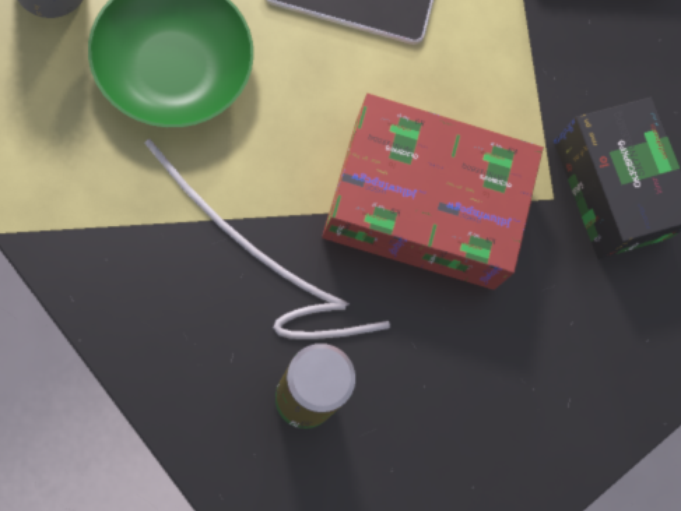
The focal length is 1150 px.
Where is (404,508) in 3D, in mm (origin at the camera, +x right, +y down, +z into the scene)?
(56, 221, 1005)

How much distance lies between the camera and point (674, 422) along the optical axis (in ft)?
3.465

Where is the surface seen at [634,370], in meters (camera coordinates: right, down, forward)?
(0.271, 0.106, 1.063)

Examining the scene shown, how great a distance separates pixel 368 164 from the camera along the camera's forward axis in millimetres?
1006

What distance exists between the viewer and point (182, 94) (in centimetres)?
106.8

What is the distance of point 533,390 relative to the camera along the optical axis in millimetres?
1046

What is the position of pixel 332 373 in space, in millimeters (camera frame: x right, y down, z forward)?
(-7, 91, 890)

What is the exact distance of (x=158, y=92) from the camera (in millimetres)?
1065

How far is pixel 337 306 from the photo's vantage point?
40.74 inches

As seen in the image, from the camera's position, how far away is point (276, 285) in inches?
40.90

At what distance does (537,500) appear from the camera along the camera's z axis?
1.022m

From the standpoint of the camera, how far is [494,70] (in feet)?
3.675
